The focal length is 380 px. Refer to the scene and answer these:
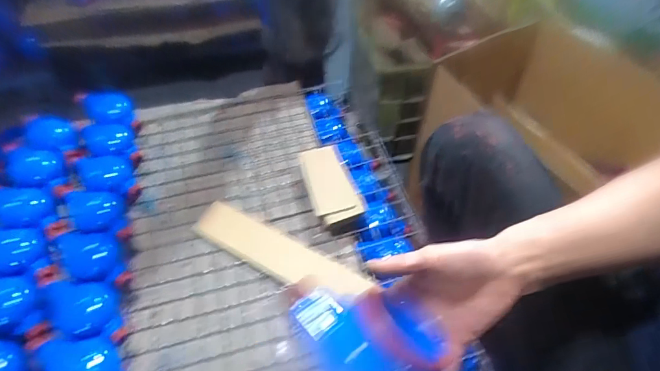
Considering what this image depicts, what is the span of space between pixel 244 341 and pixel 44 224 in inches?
14.95

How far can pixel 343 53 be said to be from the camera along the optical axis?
987 millimetres

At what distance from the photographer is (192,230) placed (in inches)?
27.30

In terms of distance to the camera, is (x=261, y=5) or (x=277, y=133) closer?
(x=277, y=133)

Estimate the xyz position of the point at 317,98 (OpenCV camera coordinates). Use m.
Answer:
(-0.029, -0.198, 0.870)

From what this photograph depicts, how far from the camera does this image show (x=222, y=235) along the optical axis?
687 mm

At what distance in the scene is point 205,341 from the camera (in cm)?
59.0

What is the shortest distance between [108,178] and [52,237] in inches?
5.14

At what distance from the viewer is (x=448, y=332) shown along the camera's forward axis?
14.38 inches

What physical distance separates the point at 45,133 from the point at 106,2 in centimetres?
40.0

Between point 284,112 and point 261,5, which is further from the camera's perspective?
point 261,5

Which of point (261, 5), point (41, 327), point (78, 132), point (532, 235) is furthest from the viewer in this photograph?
point (261, 5)

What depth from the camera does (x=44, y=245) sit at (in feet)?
1.96

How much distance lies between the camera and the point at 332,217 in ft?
2.17

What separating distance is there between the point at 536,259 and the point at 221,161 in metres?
0.61

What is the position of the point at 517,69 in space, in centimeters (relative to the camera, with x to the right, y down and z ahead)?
(36.0, -22.3, 72.9)

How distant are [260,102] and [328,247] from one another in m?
0.39

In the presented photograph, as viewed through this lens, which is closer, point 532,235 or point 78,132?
point 532,235

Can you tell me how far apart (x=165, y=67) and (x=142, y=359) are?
898 millimetres

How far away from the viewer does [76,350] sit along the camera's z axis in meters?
0.51

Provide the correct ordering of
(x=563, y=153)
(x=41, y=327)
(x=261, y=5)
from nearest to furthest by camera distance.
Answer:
(x=41, y=327), (x=563, y=153), (x=261, y=5)

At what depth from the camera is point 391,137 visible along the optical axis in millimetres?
934

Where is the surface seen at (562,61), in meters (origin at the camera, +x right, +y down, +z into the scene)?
(0.456, -0.242, 0.745)
